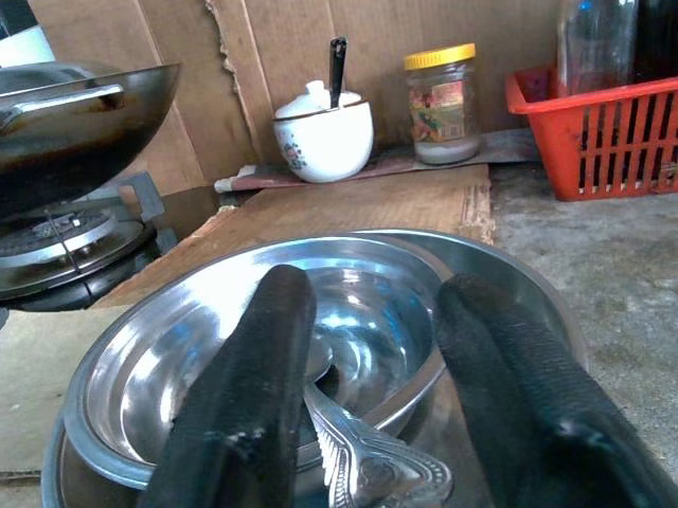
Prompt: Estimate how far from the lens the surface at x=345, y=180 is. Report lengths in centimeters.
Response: 48.8 cm

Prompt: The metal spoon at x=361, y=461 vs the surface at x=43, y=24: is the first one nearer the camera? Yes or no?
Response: yes

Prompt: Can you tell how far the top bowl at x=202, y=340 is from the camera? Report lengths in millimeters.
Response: 191 mm

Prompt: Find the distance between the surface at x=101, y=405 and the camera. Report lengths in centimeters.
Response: 14.2 cm

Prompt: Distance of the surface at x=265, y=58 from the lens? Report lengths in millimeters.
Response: 560 mm

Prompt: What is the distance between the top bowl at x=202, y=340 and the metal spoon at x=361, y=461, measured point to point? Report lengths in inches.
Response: 4.5 in

